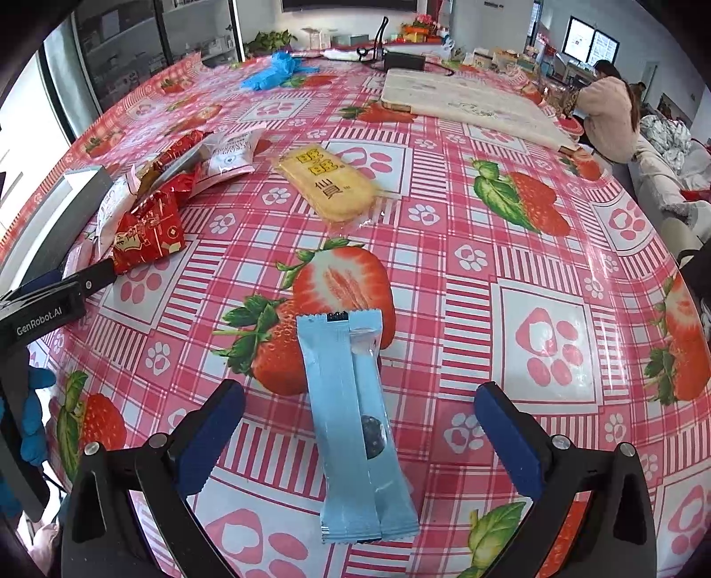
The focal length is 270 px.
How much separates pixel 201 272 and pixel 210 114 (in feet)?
0.936

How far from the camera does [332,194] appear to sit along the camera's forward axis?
14.9 cm

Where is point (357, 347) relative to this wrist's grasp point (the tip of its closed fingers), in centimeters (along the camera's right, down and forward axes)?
(-0.1, -1.9, -2.0)

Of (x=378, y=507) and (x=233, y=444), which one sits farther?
(x=233, y=444)

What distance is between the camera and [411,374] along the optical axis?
11.5 cm

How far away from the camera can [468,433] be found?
0.333 feet

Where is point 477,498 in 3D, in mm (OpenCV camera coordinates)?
(50, 82, 87)

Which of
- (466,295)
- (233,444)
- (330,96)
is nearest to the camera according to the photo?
(233,444)

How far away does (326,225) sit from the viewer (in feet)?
0.509

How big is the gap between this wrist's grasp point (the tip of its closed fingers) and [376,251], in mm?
68

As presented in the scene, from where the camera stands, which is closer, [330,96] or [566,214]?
[566,214]

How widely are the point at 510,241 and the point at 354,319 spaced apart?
0.113m

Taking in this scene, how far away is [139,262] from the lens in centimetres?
13.9

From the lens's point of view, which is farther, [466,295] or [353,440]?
[466,295]

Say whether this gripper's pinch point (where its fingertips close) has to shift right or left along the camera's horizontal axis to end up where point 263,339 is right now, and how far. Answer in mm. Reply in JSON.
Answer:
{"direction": "left", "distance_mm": 46}

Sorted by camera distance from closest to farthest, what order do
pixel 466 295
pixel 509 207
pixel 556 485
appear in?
pixel 556 485 → pixel 466 295 → pixel 509 207

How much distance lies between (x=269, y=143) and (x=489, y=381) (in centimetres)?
24.3

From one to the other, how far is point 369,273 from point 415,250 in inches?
1.18

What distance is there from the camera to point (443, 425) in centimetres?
10.4

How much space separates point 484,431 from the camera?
0.306 ft

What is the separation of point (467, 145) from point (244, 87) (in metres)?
0.359

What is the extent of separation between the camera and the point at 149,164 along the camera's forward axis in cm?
18.4

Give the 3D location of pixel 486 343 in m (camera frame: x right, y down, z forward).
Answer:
(0.062, 0.019, 0.121)

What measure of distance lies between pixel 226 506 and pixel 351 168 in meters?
0.198

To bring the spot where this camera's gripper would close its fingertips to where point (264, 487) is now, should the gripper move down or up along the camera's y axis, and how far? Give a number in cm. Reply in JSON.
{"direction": "down", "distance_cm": 3.9}

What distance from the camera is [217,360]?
0.383 ft

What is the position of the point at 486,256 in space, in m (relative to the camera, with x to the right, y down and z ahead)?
(0.074, -0.028, 0.145)
